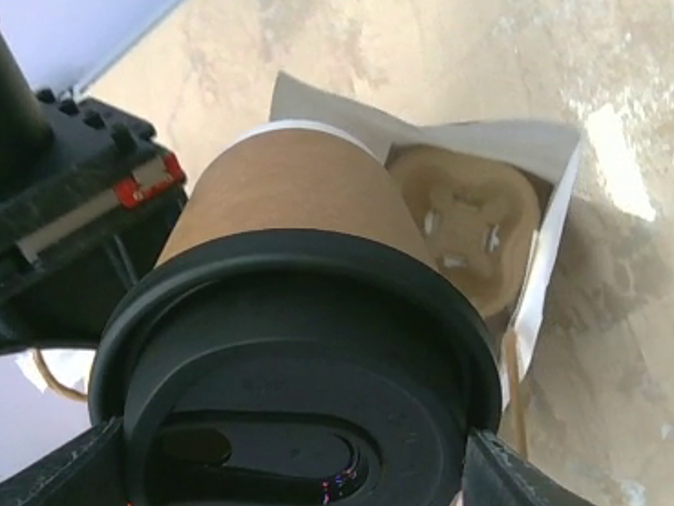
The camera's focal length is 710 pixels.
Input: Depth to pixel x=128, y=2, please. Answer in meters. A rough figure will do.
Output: approx. 0.81 m
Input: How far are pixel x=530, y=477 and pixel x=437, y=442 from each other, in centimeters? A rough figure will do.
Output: approx. 3 cm
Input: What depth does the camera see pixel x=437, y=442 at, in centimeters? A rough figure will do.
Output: approx. 14 cm
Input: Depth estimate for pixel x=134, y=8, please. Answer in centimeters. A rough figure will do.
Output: approx. 82 cm
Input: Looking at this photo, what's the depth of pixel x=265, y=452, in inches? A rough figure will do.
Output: approx. 6 in
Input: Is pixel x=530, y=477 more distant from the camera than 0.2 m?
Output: no
